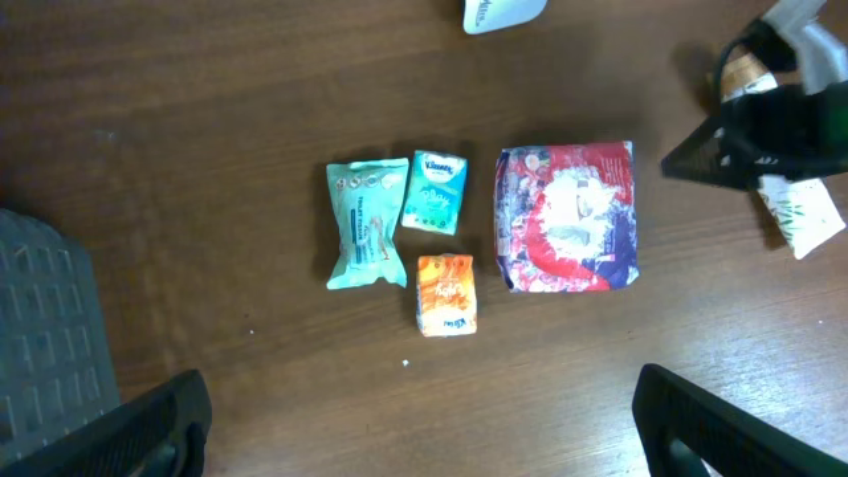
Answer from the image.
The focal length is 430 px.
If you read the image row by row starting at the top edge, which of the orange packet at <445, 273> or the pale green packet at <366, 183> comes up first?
The pale green packet
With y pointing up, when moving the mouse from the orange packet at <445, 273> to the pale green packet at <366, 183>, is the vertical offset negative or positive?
Positive
